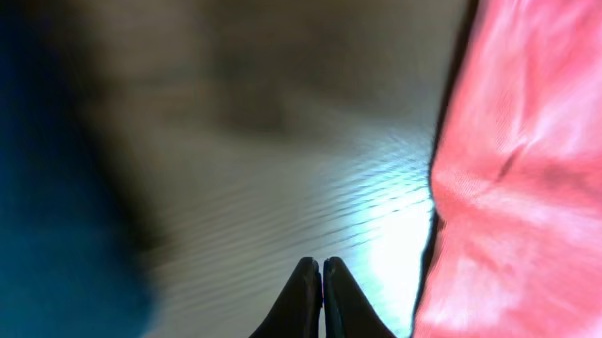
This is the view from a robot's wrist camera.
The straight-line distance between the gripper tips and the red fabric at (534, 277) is 11.2 cm.
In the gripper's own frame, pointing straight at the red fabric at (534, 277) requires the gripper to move down.
